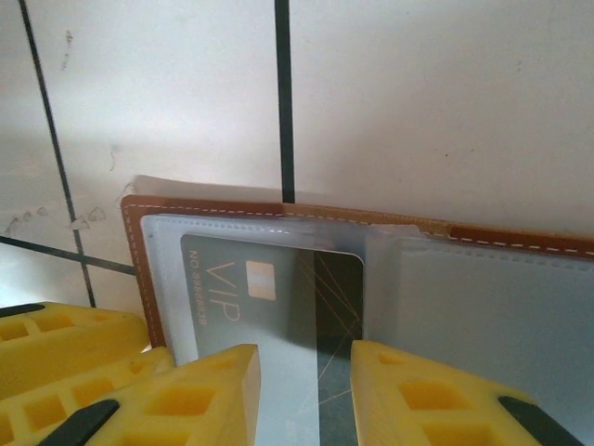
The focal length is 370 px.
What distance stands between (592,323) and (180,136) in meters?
0.11

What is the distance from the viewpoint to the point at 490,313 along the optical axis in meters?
0.08

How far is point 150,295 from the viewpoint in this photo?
130 millimetres

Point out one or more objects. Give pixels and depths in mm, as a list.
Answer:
- dark credit card (339,288): 92 mm

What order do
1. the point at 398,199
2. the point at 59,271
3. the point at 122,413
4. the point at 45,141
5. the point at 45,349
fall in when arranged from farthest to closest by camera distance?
1. the point at 59,271
2. the point at 45,141
3. the point at 45,349
4. the point at 398,199
5. the point at 122,413

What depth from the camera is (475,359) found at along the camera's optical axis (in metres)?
0.09

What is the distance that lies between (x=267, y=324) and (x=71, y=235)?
0.10 metres

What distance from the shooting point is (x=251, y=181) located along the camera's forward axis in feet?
0.34

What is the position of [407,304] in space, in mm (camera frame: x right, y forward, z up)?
(27, 89, -19)

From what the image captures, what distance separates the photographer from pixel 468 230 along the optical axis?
8.1 centimetres

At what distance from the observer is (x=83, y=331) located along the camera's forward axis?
0.411 feet

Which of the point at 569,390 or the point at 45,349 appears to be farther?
the point at 45,349

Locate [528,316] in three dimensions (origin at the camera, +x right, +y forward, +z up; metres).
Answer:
(0.050, 0.078, -0.019)

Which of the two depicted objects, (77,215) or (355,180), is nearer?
(355,180)

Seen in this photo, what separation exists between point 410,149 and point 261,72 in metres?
0.04

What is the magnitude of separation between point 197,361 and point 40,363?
0.244ft

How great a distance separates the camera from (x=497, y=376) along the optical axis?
85mm

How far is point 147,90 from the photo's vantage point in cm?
11.1
